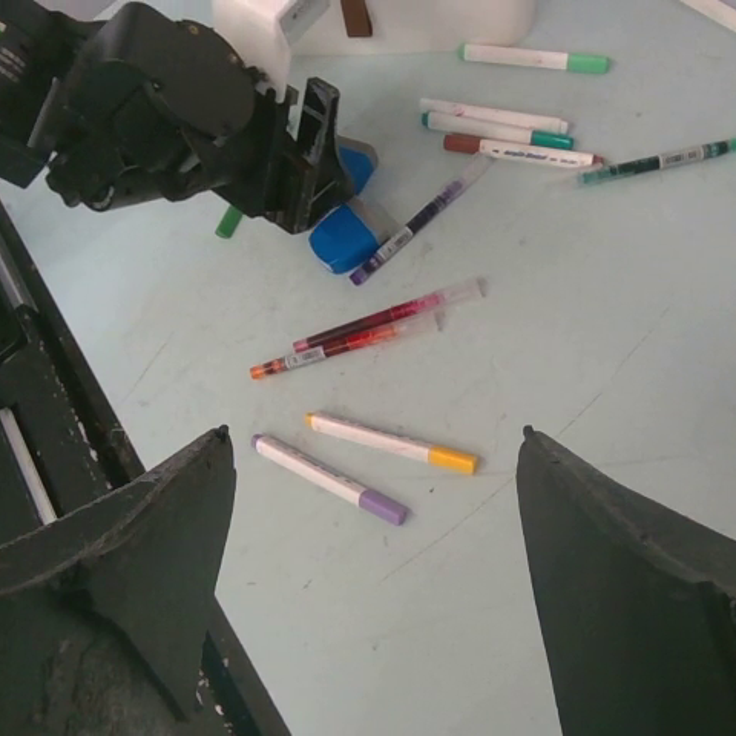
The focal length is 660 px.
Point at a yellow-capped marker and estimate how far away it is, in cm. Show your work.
Position in the image: (450, 459)
Endpoints: (306, 419), (476, 466)
Apparent size = √((476 − 306)² + (466 − 419)²) = 176 px
True size ≈ 12.1 cm
Depth = focal length × true size / apparent size = 660 × 12.1 / 176 = 45.4 cm
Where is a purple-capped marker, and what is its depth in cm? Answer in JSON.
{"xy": [364, 497], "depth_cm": 42.9}
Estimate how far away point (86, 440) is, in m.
0.512
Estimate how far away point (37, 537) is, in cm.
8.7
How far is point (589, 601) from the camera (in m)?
0.098
